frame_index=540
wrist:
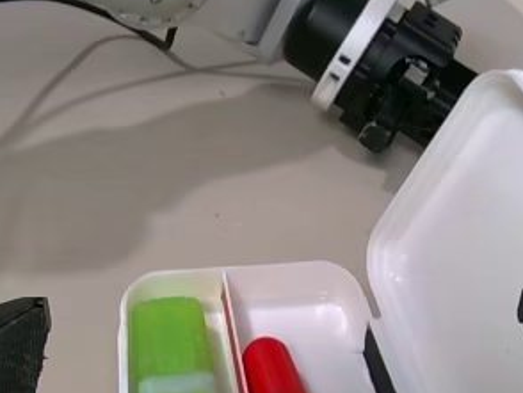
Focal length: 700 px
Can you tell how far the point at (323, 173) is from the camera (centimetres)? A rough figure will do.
36 centimeters or so.
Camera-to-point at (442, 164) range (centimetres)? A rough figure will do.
It's roughly 23 centimeters from the lens.
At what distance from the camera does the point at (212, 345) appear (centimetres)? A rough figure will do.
Estimated at 24 centimeters.
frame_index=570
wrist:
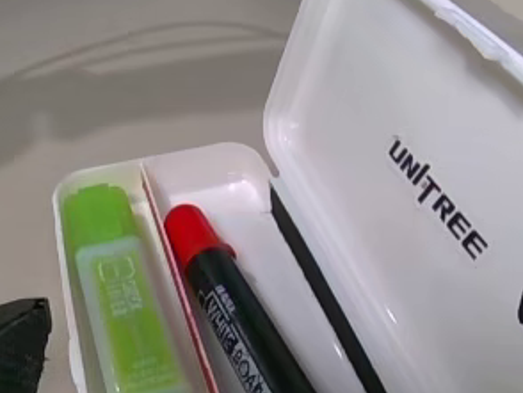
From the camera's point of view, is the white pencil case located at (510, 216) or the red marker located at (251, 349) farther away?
Looks like the red marker.
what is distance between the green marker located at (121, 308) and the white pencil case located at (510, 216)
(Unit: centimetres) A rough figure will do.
Around 12 centimeters.
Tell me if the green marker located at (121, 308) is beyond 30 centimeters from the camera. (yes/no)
No.
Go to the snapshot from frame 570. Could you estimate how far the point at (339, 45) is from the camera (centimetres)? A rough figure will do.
About 26 centimeters from the camera.
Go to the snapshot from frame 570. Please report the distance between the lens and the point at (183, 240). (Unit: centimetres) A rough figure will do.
Close to 25 centimeters.
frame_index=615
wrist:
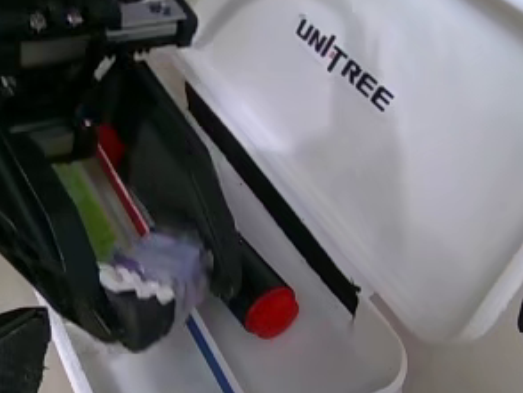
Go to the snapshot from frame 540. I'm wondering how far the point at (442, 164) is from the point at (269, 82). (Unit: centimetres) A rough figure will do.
Looks like 20 centimeters.
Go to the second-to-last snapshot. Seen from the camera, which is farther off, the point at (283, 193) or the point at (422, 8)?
The point at (283, 193) is farther.
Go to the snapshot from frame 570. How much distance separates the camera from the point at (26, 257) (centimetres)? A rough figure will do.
29 centimeters.
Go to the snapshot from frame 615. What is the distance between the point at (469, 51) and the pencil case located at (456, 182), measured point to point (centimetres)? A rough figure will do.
Approximately 3 centimeters.
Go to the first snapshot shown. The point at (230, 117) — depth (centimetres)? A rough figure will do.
Estimated at 39 centimeters.
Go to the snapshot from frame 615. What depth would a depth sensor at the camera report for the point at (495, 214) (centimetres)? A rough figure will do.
It's roughly 17 centimeters from the lens.
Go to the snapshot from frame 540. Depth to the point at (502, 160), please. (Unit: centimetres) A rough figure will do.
The camera is 21 centimeters from the point at (502, 160).
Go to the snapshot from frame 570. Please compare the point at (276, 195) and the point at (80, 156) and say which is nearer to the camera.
Closer: the point at (276, 195)
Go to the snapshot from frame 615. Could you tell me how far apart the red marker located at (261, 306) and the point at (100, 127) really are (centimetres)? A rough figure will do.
They're about 7 centimeters apart.
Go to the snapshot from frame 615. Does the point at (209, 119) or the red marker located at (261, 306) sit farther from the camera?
The point at (209, 119), it's more distant.
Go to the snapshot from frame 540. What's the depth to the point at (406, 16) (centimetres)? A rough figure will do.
Close to 34 centimeters.
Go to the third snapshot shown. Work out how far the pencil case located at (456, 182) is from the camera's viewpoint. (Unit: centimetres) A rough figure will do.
Approximately 18 centimeters.
